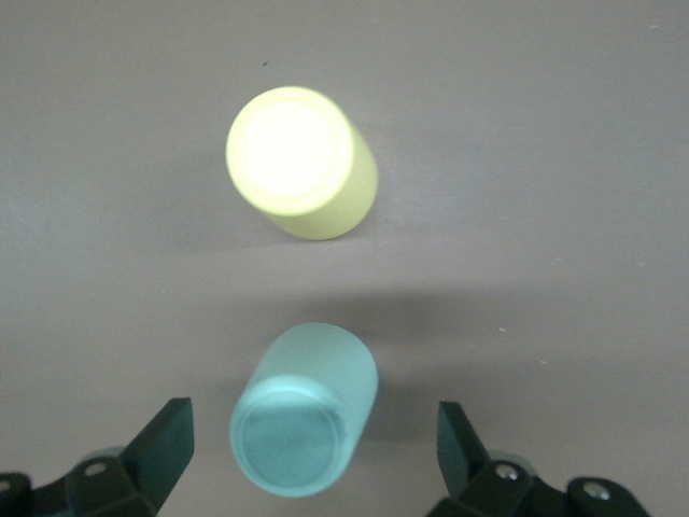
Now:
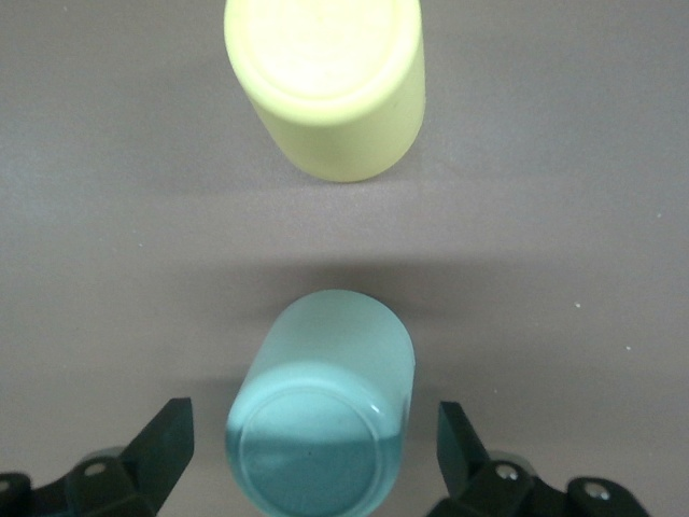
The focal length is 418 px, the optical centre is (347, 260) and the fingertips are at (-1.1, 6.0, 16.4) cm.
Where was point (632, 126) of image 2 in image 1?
[532, 193]
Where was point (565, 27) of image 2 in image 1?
[477, 122]
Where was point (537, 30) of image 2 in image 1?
[456, 125]
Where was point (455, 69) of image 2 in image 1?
[399, 154]
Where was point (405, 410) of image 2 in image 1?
[365, 411]
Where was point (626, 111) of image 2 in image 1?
[527, 182]
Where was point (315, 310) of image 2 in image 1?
[297, 338]
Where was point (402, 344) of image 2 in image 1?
[363, 361]
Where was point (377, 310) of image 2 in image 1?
[345, 336]
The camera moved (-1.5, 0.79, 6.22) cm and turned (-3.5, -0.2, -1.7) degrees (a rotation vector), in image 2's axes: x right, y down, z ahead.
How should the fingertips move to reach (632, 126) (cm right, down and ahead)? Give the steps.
In image 1: (532, 193)
Lens distortion: small
Without the rotation = (532, 193) rotated by (3.5, 0.2, 1.7) degrees = (538, 172)
Parallax in x = 538 - 632 = -94 px
Pixels from centre = 538 - 347 = 191 px
Depth = (focal length × move right - pixels from centre × move ahead) / parallax = (418 × (-1.5) - 191 × 6.22) / (-94) = (-627 - 1188.02) / (-94) = -1815.02 / (-94) = 19.3 cm
Right of the camera ≈ 13.3 cm
Down from the camera ≈ -6.3 cm
Offset = (right, down, depth) - fingertips = (13.3, -6.3, 19.3) - (-1.1, 6.0, 16.4) = (14.4, -12.3, 2.9) cm
Between the fingers? no
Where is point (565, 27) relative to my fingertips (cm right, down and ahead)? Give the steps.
In image 1: (477, 122)
Lens distortion: small
Without the rotation = (477, 122) rotated by (3.5, 0.2, 1.7) degrees = (486, 97)
Parallax in x = 486 - 565 = -79 px
Pixels from centre = 486 - 347 = 139 px
Depth = (focal length × move right - pixels from centre × move ahead) / parallax = (418 × (-1.5) - 139 × 6.22) / (-79) = (-627 - 864.58) / (-79) = -1491.58 / (-79) = 18.9 cm
Right of the camera ≈ 10.0 cm
Down from the camera ≈ -10.7 cm
Offset = (right, down, depth) - fingertips = (10.0, -10.7, 18.9) - (-1.1, 6.0, 16.4) = (11.1, -16.7, 2.5) cm
Between the fingers? no
